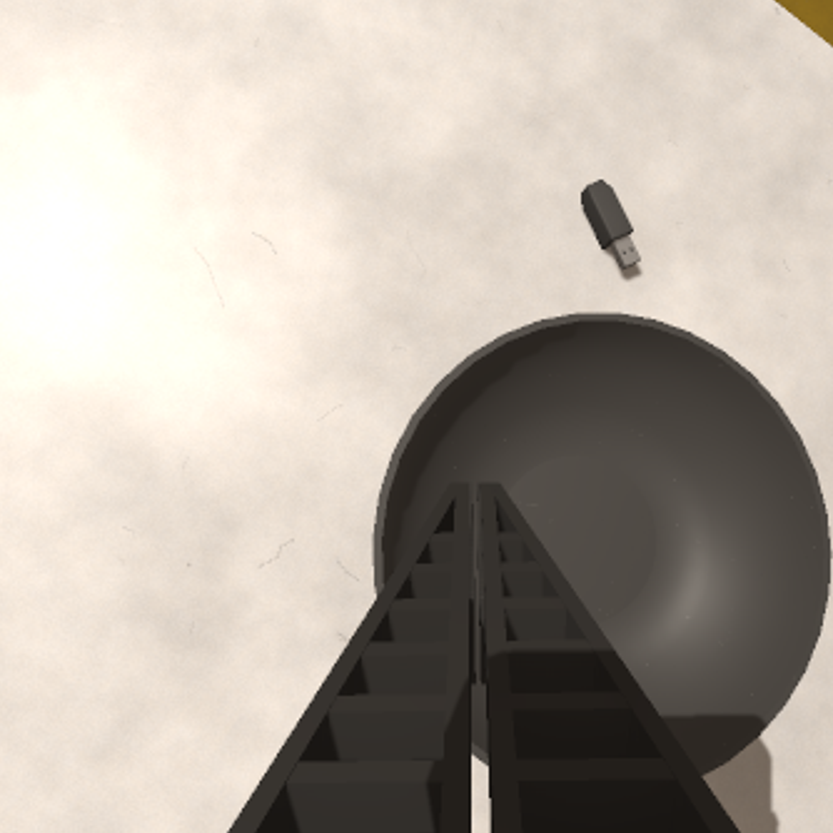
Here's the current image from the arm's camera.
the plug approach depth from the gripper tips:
17.7 cm
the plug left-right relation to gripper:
Right
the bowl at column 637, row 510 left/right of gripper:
Right
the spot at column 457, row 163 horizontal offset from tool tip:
Left 0.6 cm
